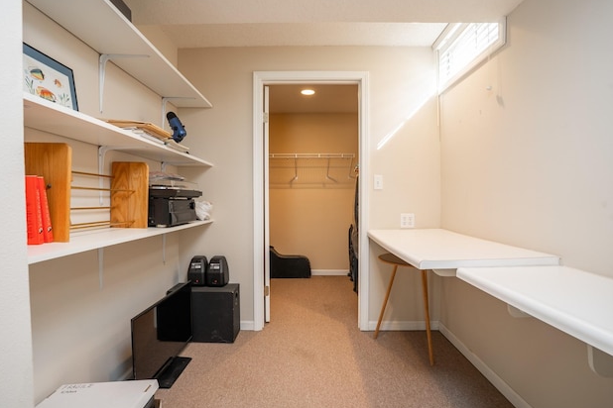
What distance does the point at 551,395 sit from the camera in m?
1.19

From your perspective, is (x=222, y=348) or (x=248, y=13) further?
(x=222, y=348)

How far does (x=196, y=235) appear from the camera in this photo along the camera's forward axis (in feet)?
7.25

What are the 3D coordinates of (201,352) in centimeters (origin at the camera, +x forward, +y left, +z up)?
(189, 72, -103)

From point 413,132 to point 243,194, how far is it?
145 centimetres

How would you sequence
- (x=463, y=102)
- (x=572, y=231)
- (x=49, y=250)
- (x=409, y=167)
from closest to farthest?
(x=49, y=250), (x=572, y=231), (x=463, y=102), (x=409, y=167)

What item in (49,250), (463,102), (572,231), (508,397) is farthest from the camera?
(463,102)

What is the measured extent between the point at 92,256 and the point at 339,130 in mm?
3271

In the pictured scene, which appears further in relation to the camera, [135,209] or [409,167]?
[409,167]

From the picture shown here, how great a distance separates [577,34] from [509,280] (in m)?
1.03

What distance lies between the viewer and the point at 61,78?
3.72ft

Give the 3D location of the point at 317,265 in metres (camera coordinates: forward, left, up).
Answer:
(3.91, -0.16, -0.88)

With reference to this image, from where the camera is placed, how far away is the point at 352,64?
2.17 m

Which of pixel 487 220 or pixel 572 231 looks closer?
pixel 572 231

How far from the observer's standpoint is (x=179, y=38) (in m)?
2.06

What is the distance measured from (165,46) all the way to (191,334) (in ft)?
7.02

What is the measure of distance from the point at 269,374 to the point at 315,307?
42.0 inches

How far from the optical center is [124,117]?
154 centimetres

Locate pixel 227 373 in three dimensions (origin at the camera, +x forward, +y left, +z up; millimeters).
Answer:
(1660, 478, -1031)

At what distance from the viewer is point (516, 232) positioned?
1.41 meters

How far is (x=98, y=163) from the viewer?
1.35 metres

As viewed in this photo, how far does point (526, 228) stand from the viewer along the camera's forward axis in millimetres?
1345

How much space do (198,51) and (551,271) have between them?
261cm
